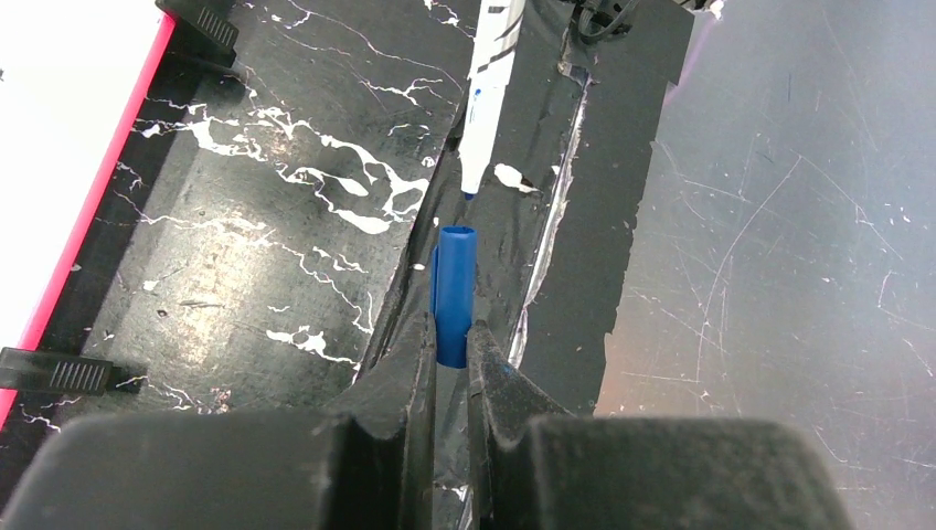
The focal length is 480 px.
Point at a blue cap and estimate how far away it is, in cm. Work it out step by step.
Position in the image: (453, 282)
Edge pixels: (449, 366), (456, 226)
Apparent span = √((456 - 449)² + (366 - 226)²) = 140 px
True span ≈ 4.0 cm
Depth = focal length × true span / apparent span = 480 × 4.0 / 140 = 13.7 cm
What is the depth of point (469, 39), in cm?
27.6
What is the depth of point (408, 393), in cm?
8.8
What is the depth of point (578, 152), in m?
0.285
